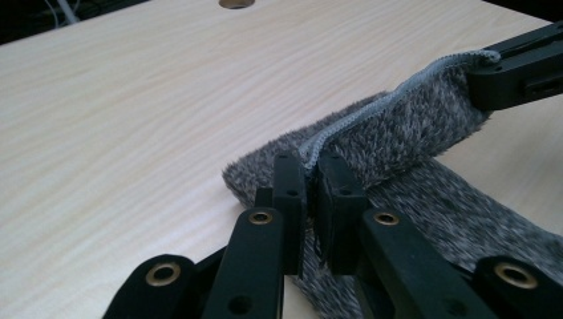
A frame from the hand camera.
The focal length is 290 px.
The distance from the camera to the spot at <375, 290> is 69mm.
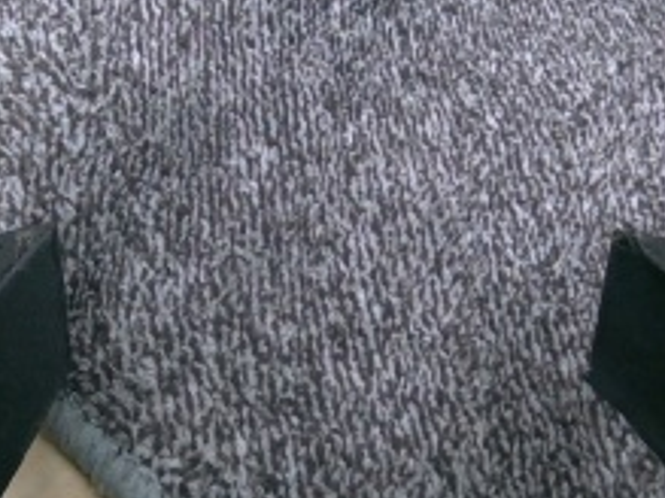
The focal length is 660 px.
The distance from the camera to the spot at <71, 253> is 95mm.
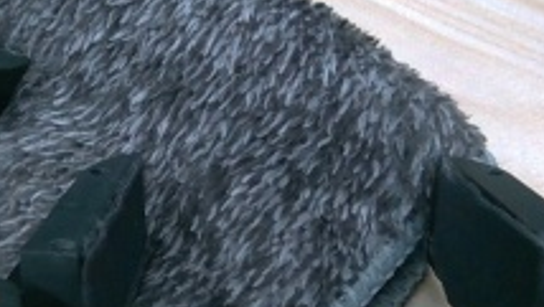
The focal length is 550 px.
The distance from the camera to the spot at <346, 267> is 102mm.
